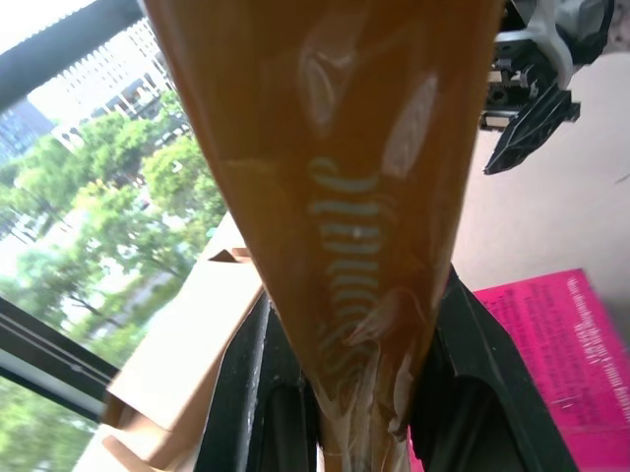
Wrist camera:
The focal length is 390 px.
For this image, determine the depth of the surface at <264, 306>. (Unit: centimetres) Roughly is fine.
around 7 centimetres
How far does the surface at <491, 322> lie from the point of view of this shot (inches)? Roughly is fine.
around 3 inches
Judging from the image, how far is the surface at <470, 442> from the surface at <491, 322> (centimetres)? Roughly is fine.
around 2 centimetres
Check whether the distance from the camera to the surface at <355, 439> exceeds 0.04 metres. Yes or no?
yes
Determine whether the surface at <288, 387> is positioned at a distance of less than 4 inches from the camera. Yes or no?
yes
